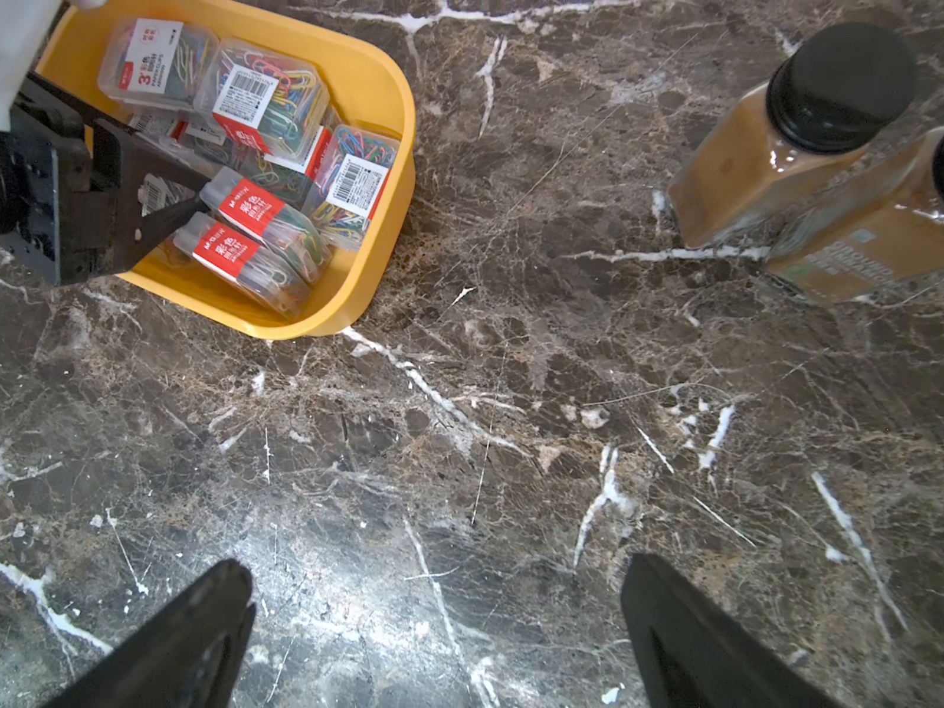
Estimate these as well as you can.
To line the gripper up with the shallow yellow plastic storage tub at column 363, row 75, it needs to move 4.6 cm to the left.
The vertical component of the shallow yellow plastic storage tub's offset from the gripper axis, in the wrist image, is 12.0 cm up.
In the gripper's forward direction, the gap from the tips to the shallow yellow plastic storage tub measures 21.4 cm.
